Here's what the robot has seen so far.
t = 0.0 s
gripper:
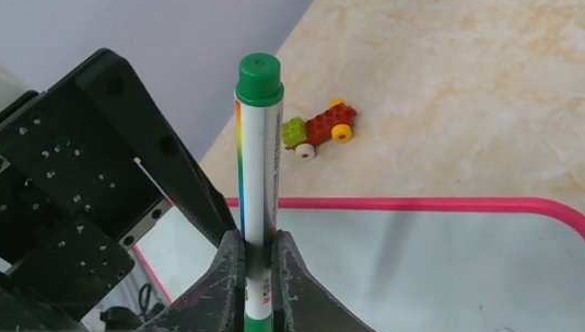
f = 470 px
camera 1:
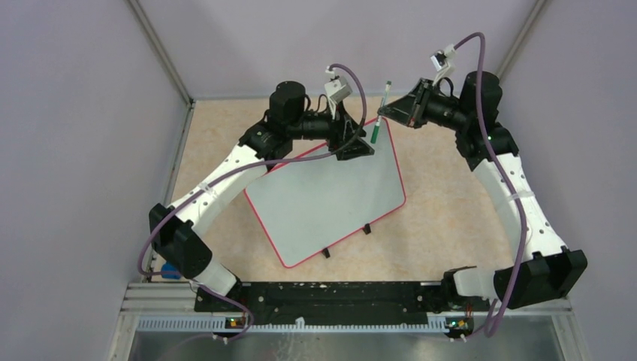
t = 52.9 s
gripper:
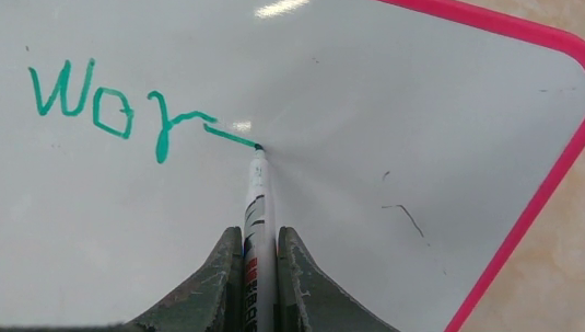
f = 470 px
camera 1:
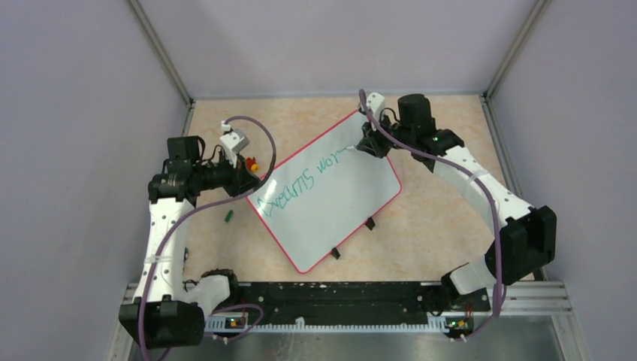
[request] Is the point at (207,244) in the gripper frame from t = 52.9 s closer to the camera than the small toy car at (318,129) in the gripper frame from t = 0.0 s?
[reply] Yes
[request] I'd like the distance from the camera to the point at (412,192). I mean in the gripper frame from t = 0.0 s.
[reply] 22.4 inches
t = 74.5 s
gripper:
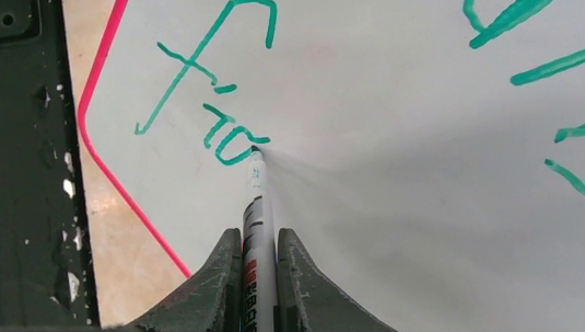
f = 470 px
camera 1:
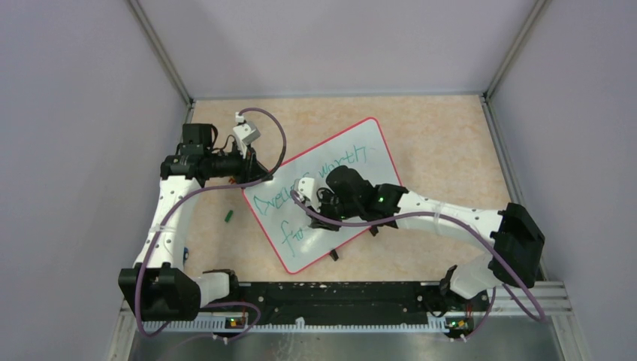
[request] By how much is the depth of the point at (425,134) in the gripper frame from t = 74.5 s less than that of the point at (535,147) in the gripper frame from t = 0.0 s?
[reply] 13.8 inches
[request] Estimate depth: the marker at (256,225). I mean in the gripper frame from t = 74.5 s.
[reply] 5.5 inches
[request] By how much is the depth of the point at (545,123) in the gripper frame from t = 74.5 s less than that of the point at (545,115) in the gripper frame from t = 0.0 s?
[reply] 15.0 inches
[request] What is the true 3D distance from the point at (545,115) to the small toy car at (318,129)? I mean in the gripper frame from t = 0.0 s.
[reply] 11.2 inches
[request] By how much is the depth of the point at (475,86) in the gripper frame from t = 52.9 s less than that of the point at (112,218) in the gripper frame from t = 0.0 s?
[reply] 1.7 inches
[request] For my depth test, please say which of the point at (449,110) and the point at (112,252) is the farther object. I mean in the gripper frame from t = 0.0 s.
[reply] The point at (449,110)
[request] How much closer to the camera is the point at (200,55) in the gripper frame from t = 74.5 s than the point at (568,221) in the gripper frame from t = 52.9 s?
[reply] 7.5 inches
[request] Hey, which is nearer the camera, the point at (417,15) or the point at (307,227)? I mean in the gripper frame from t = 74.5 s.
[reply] The point at (417,15)
